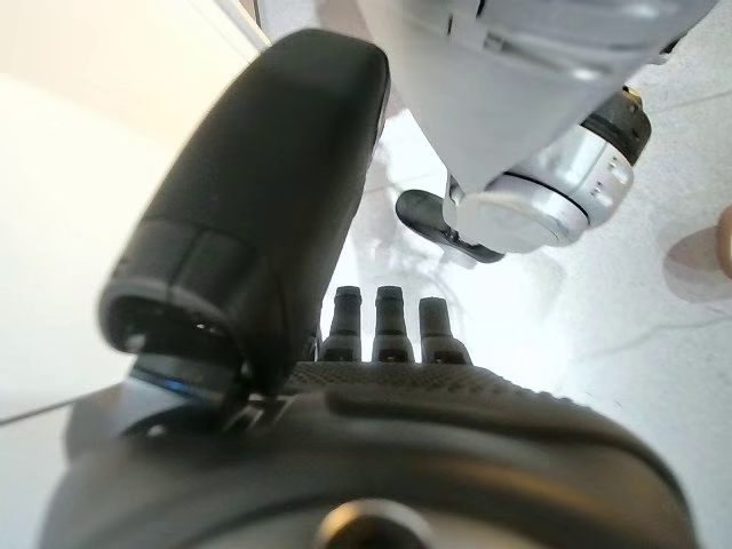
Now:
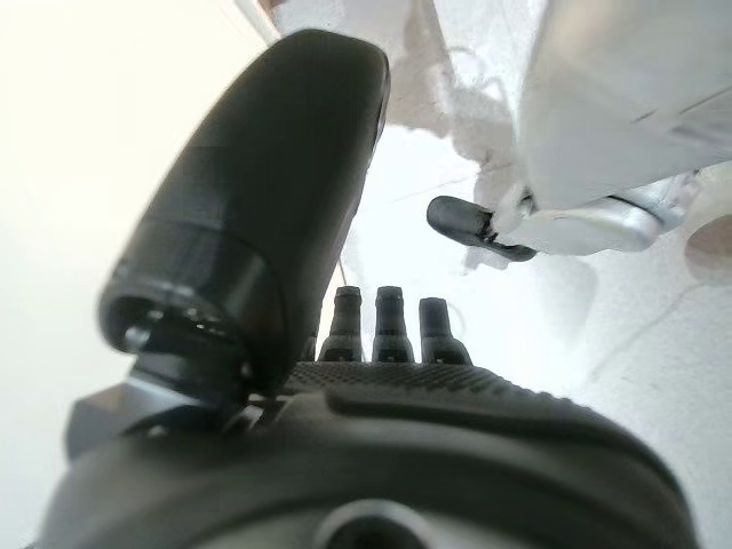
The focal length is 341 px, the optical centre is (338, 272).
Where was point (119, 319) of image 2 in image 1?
on the gripper
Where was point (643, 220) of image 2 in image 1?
[563, 208]
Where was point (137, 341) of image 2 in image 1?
on the gripper
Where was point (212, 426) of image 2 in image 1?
on the gripper
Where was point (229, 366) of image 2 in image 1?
on the gripper
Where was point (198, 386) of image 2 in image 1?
on the gripper
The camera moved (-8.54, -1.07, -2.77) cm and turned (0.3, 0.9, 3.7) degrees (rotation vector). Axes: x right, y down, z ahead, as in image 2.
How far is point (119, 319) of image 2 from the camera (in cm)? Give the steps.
In image 1: it moves with the camera, so can't triangulate
Estimated depth ≈ 5.3 cm
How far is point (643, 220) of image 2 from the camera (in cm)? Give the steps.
In image 1: (563, 208)
Lens distortion: small
With the camera's turn undone = (563, 208) rotated by (-0.3, -0.9, -3.7) degrees = (551, 196)
Shift in x = 551 − 643 = -92 px
Pixels from centre = 551 − 338 = 213 px
Depth = (focal length × move right − pixels from centre × move ahead) / shift = (341 × (-8.54) − 213 × (-2.77)) / (-92) = (-2912.14 − (-590.01)) / (-92) = -2322.13 / (-92) = 25.2 cm
